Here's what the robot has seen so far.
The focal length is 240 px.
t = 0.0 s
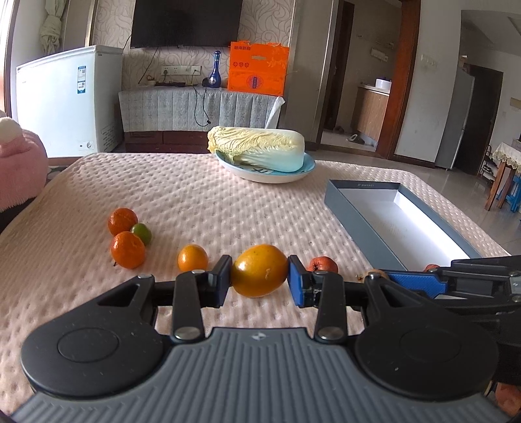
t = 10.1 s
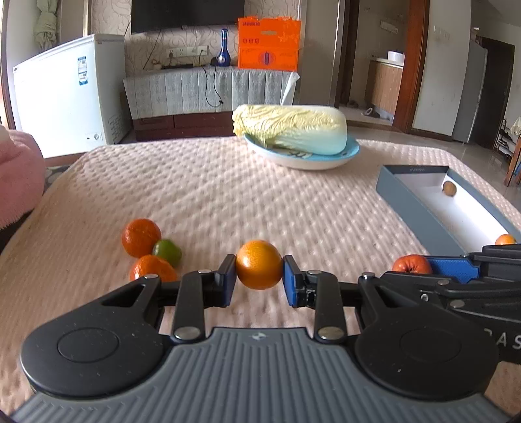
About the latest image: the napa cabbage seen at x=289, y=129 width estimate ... 0.077 meters
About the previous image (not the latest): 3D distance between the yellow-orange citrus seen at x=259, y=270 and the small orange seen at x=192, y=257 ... 0.118 meters
